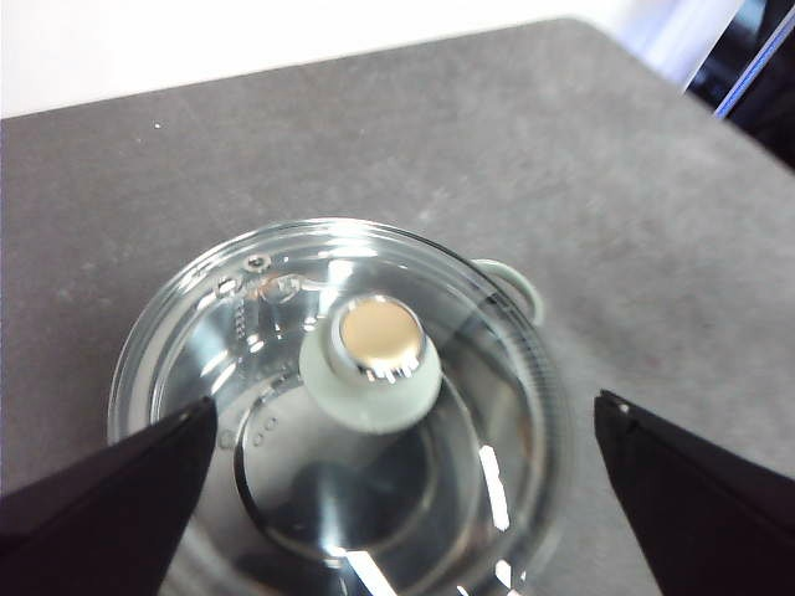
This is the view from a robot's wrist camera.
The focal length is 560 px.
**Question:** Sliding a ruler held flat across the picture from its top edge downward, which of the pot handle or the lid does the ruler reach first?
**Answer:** the pot handle

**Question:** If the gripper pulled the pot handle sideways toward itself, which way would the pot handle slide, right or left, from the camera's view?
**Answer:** left

